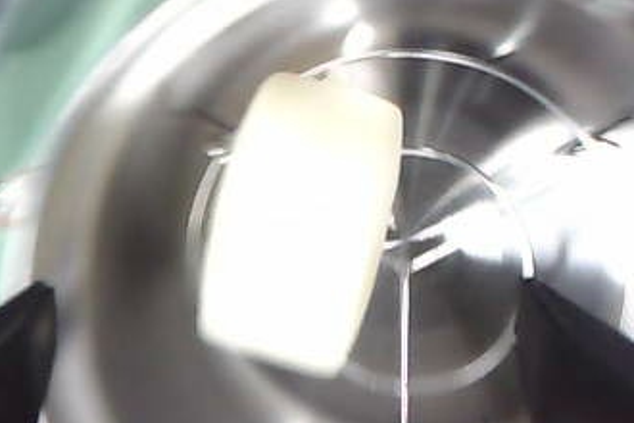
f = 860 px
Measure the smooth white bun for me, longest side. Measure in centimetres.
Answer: Somewhere around 6.3 centimetres.
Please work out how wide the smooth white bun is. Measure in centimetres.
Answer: 3.7 centimetres or so.
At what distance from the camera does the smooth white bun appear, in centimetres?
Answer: That's 17.6 centimetres.
